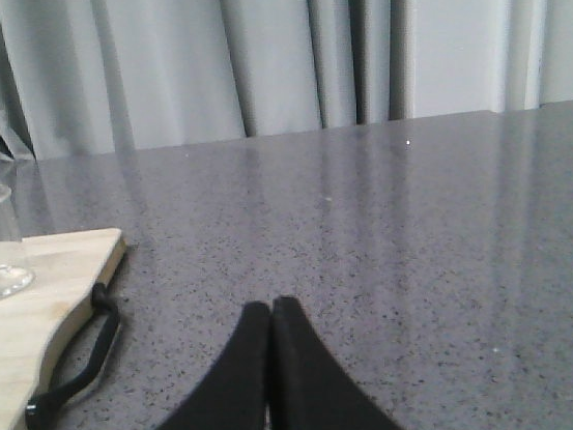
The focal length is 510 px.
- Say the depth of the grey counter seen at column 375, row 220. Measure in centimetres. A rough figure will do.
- approximately 41 cm
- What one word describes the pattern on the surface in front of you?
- Speckled
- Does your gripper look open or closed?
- It looks closed
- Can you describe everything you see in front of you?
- A grey, speckled surface fills most of the view, with a pale, folded or ridged backdrop behind it. On the left is part of a light wooden board with a clear object on it and a curved black piece along its edge. My dark, blurry gripper shows at the bottom, near the middle.
